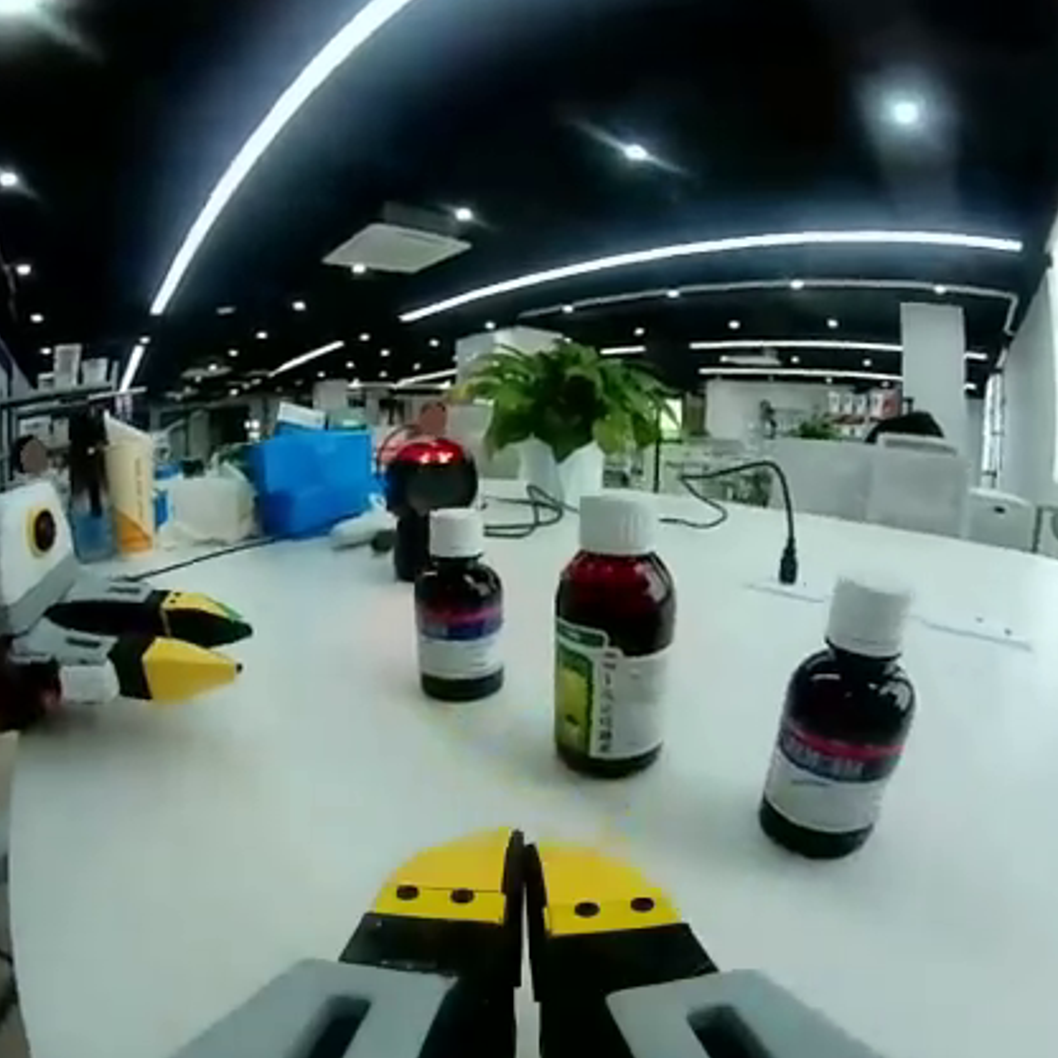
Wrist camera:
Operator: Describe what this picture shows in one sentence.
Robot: A yellow-tipped gripper points at three dark bottles with white caps on a white table, with a potted plant, a blue container and another gripper nearby in a large room with a black ceiling.
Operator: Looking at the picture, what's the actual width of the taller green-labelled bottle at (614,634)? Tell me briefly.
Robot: The real width of the taller green-labelled bottle at (614,634) is roughly 45 mm.
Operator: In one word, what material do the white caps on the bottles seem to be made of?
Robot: Plastic
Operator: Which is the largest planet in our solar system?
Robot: Jupiter
